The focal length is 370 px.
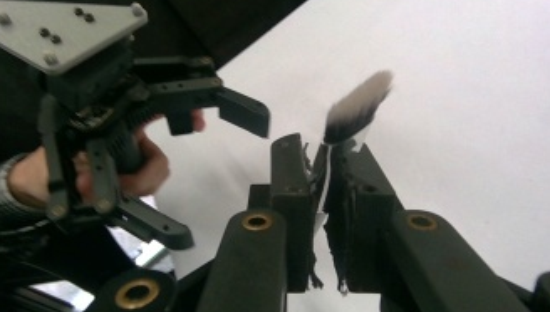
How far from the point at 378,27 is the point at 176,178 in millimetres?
278

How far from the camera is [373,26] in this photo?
0.404 metres

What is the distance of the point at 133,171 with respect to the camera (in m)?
0.266

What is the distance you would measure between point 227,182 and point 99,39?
190mm

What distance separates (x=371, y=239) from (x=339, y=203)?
0.012m

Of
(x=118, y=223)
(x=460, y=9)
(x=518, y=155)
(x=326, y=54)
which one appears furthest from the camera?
(x=326, y=54)

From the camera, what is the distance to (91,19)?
204mm

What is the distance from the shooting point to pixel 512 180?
8.79 inches

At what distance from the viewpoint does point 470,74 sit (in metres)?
0.291

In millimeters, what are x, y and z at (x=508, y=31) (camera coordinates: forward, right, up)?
(300, 198, 106)

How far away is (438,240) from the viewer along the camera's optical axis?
2.63 inches

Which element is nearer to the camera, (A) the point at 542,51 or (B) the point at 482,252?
(B) the point at 482,252

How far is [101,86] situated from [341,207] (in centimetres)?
18.9

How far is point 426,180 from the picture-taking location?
253 mm

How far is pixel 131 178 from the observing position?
26.1 cm

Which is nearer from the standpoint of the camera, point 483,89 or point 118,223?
point 118,223

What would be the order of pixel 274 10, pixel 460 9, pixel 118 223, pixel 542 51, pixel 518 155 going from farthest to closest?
1. pixel 274 10
2. pixel 460 9
3. pixel 542 51
4. pixel 518 155
5. pixel 118 223

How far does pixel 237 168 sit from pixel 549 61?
27.4cm

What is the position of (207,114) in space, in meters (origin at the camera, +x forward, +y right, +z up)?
(0.459, -0.085, 0.052)

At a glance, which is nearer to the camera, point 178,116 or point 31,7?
point 31,7

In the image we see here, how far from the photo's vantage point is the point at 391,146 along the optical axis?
0.942 feet

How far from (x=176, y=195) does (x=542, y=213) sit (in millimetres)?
315

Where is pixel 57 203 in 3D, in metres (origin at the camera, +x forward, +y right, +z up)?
(0.193, -0.114, -0.025)
